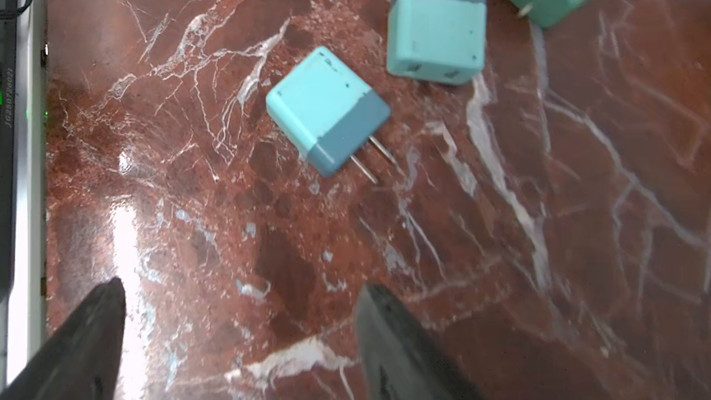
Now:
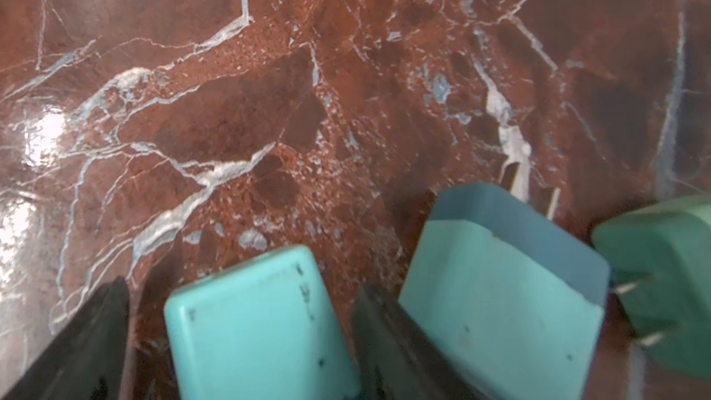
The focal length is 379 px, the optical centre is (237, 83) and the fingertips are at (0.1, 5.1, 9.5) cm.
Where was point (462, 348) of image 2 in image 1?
[414, 52]
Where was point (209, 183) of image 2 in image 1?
[263, 53]
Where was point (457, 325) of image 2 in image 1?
[409, 43]
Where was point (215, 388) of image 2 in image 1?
[302, 114]
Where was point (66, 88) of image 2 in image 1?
[165, 43]
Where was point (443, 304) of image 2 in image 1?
[401, 39]
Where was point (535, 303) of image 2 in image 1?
[446, 15]
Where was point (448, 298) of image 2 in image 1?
[402, 35]
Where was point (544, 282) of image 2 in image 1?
[448, 4]
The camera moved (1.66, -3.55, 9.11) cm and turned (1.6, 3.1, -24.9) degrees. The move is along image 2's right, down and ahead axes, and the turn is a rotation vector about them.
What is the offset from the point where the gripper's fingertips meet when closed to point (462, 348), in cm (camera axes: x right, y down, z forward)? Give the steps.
In image 1: (414, 52)
Lens distortion: small, but non-square pixels can throw off triangulation
Estimated depth ≈ 9.4 cm
Right of the camera ≈ 5.6 cm
Down from the camera ≈ 6.1 cm
From the fingertips = (right, down, depth) - fingertips = (5.6, 6.1, 9.4) - (0.1, 5.1, 9.5) = (5.5, 1.0, -0.1) cm
If I closed now, would that point be between the fingertips? no
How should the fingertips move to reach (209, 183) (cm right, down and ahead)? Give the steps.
In image 1: (263, 53)
Lens distortion: small
With the camera's turn undone = (263, 53) rotated by (-1.6, -3.1, 24.9) degrees = (251, 73)
Shift in y = 73 - 183 = -110 px
Pixels from centre = 73 - 83 = -10 px
Depth = (focal length × move down - pixels from centre × move ahead) / shift = (379 × (-3.55) - (-10) × 9.11) / (-110) = (-1345.45 - (-91.1)) / (-110) = -1254.35 / (-110) = 11.4 cm
Right of the camera ≈ -0.8 cm
Down from the camera ≈ 2.8 cm
From the fingertips = (right, down, depth) - fingertips = (-0.8, 2.8, 11.4) - (0.1, 5.1, 9.5) = (-0.9, -2.3, 1.9) cm
If I closed now, would that point be between the fingertips? no
